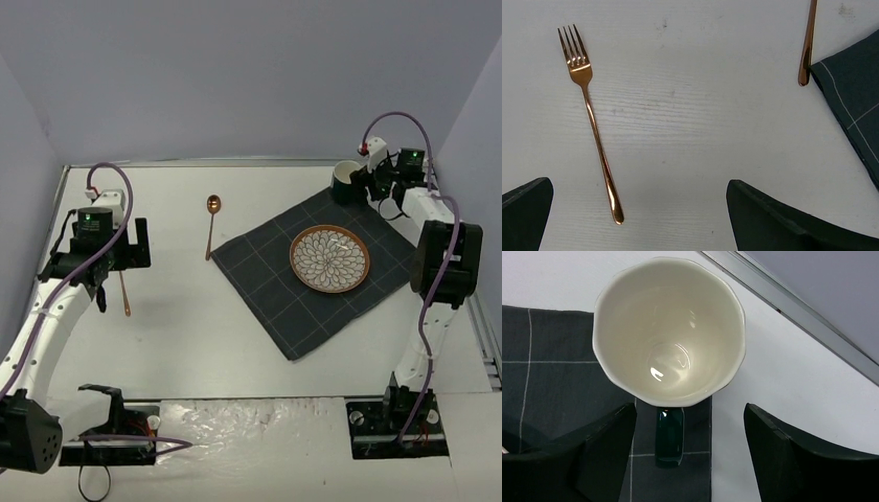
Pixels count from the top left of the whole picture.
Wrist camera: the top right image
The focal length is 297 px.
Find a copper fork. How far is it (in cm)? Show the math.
Position in the image: (591, 121)
Edge pixels: (568, 26), (623, 222)
Apparent size = √((623 - 568)² + (222 - 26)²) = 204 px
True size ≈ 21.6 cm
Depth = focal length · true size / apparent size = 297 · 21.6 / 204 = 31.4 cm
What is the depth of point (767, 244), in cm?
10.0
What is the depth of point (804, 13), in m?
0.309
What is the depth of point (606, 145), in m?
0.315
